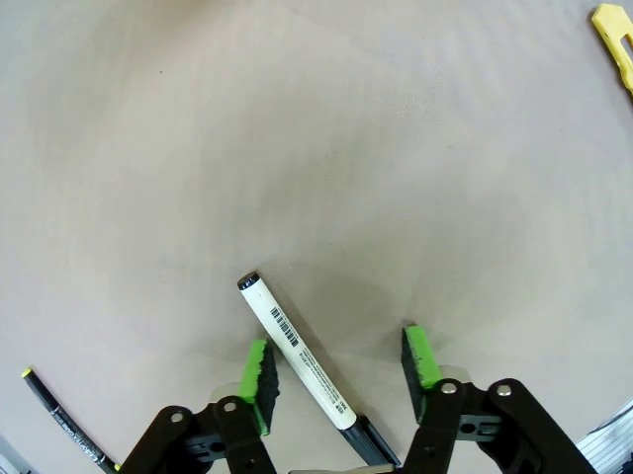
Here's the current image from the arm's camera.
Operator: Looking at this photo, what's the depth of the bench near (396,148) in mm? Tell me briefly.
Robot: Around 128 millimeters.
Operator: Looking at this photo, what's the depth of pixel (446,197) in mm? Tell me briefly.
Robot: Close to 132 millimeters.
Operator: Estimate how far from the lens pixel (147,39) is. Use mm. Tell me briefly.
Robot: 120 millimeters or so.
